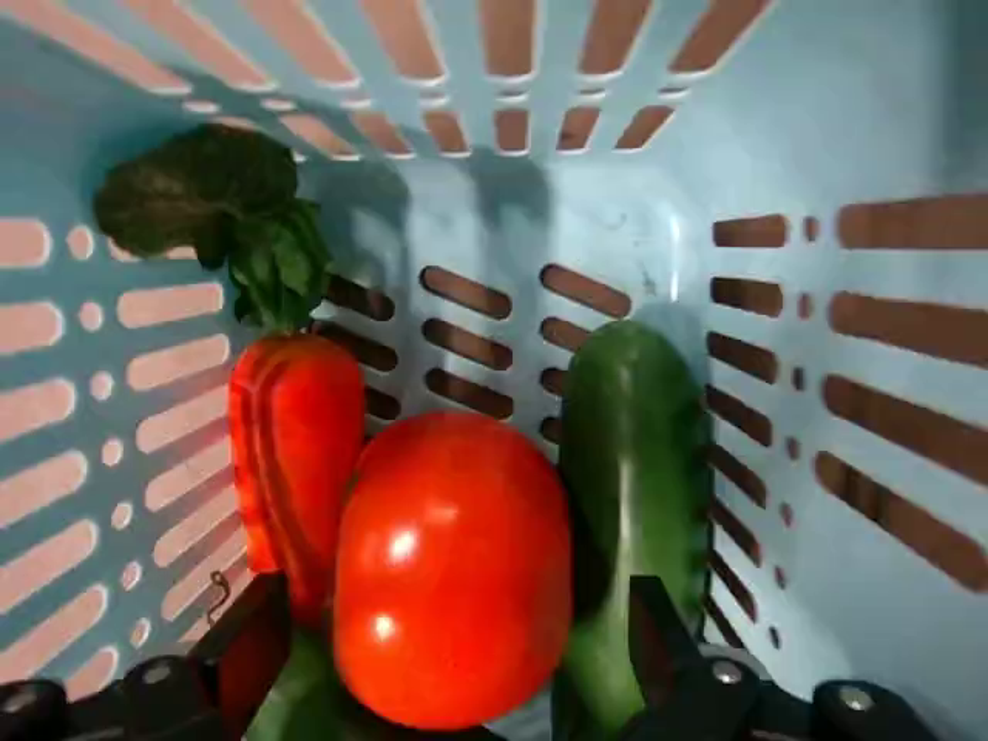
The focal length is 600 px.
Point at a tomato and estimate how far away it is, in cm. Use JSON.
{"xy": [451, 602], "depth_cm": 14.5}
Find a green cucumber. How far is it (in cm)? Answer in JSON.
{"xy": [636, 425], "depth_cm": 17.6}
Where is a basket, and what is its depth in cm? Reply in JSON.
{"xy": [746, 176], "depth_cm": 13.0}
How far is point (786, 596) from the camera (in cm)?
13.5
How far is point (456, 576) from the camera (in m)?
0.15
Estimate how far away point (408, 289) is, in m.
0.21
